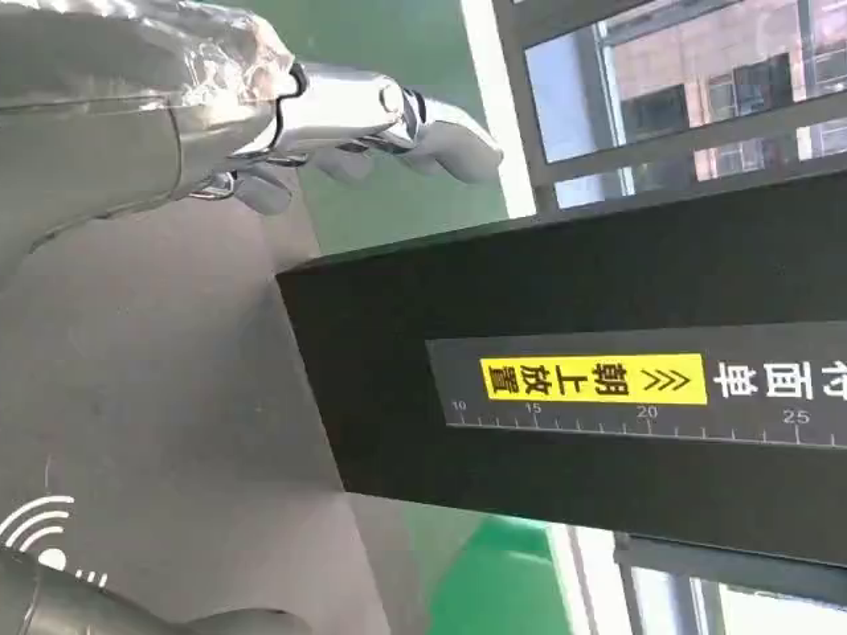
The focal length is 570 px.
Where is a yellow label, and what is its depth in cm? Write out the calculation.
Pixel: (590, 377)
Edges: (483, 379), (704, 379)
Size in the image = 704 − 483 = 221 px
Real size ≈ 8.5 cm
Depth = focal length × real size / size in the image = 570 × 8.5 / 221 = 21.9 cm
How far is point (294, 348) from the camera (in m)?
0.319
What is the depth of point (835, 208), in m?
0.159
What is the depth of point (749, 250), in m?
0.175
